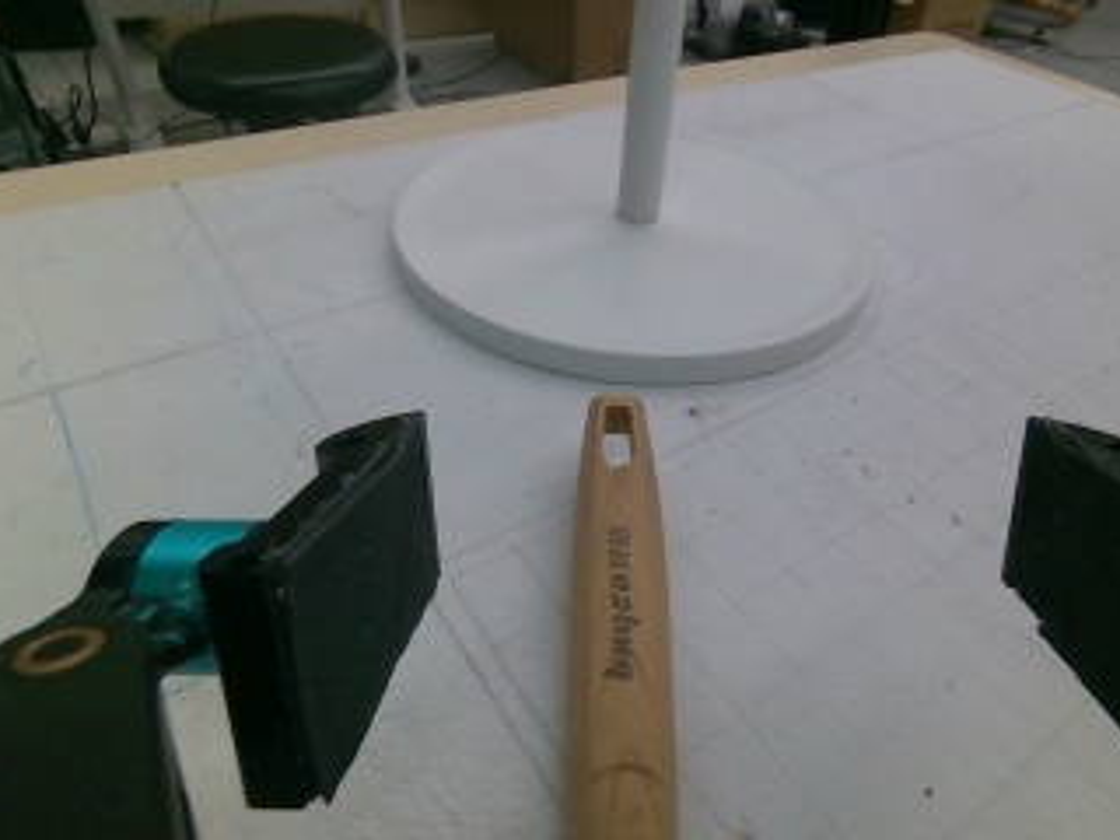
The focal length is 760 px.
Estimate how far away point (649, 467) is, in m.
0.207
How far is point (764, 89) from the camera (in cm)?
50.9
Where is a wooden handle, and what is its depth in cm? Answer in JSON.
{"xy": [617, 614], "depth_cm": 17.2}
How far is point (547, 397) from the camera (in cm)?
25.8
